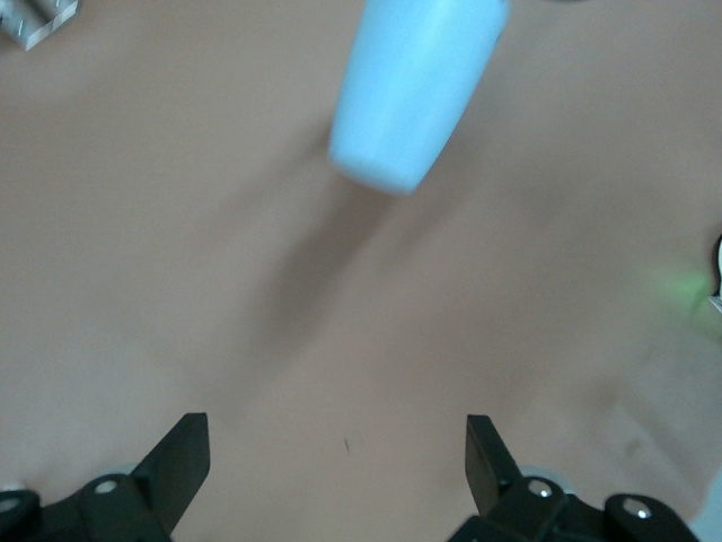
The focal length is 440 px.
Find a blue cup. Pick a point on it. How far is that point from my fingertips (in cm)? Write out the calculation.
Where the fingertips would meet: at (337, 441), depth ≈ 16.4 cm
Blue cup: at (420, 51), depth ≈ 27.0 cm
Forward = object depth - fingertip depth = 27.0 - 16.4 = 10.6 cm
Right of the fingertips ≈ 4.5 cm
Down from the fingertips ≈ -20.2 cm
Total distance = sqrt(forward^2 + right^2 + down^2) = sqrt(10.6^2 + 4.5^2 + (-20.2)^2) = 23.3 cm
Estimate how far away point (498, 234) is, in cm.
65.1
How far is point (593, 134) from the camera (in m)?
0.69
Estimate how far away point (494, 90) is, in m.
0.66
